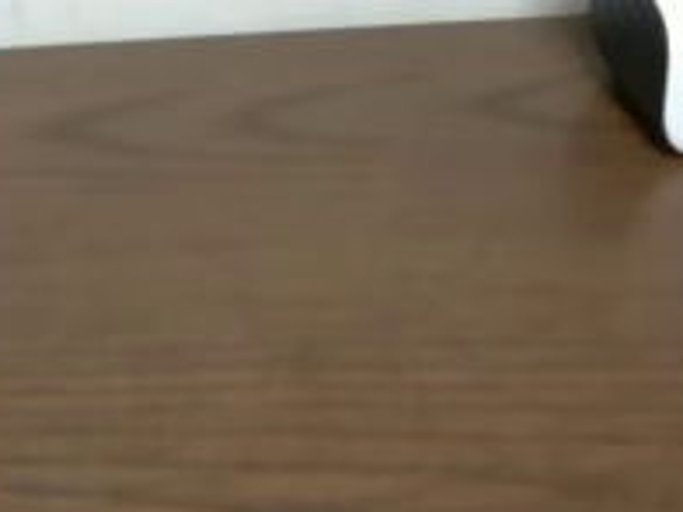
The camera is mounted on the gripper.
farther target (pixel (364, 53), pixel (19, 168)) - Pixel (364, 53)
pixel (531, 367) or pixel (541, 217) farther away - Pixel (541, 217)
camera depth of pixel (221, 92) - 542 mm
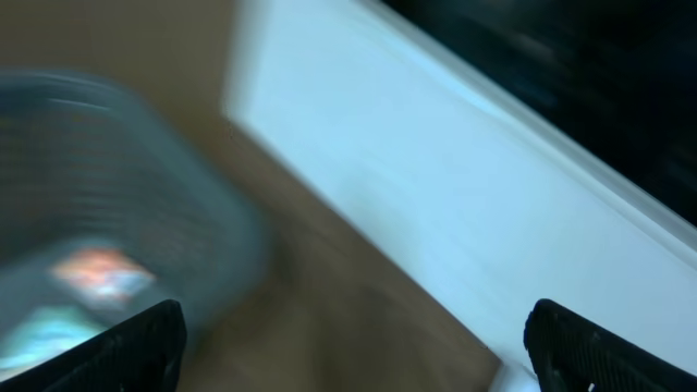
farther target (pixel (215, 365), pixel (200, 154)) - Pixel (200, 154)
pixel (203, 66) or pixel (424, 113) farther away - Pixel (203, 66)
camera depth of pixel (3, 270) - 442 mm
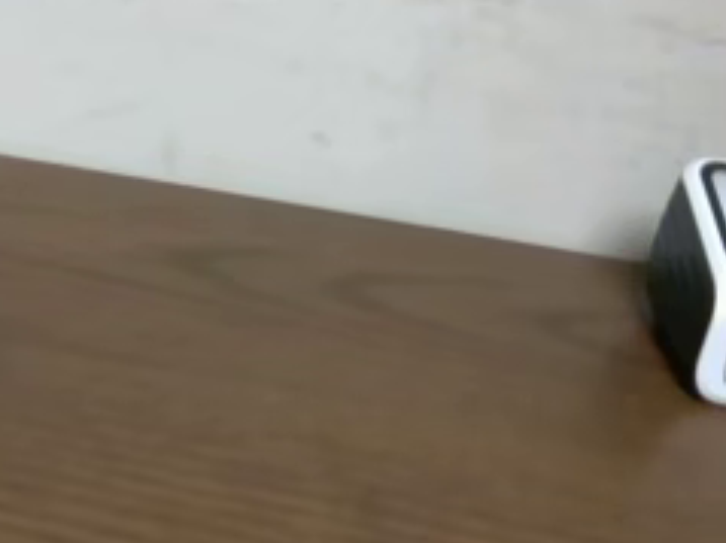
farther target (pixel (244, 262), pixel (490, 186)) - Pixel (490, 186)
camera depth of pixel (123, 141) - 600 mm
